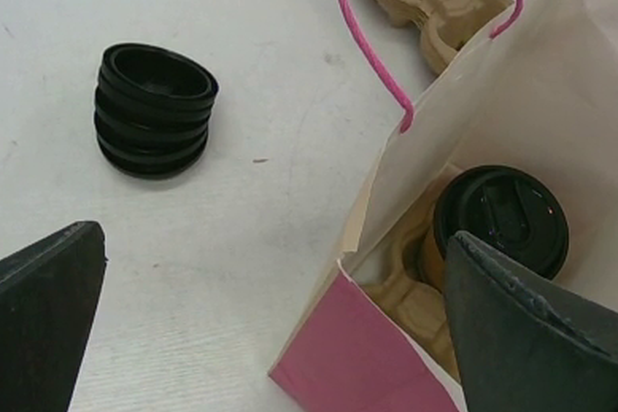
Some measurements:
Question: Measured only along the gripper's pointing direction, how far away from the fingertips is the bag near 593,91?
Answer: The bag: 0.174 metres.

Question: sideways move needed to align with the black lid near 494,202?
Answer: It comes to 0.133 metres right.

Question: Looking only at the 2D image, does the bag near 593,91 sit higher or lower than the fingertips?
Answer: In the 2D image, the bag near 593,91 appears higher than the fingertips.

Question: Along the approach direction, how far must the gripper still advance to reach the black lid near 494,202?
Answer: Around 0.159 metres forward.

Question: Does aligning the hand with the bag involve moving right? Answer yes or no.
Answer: yes

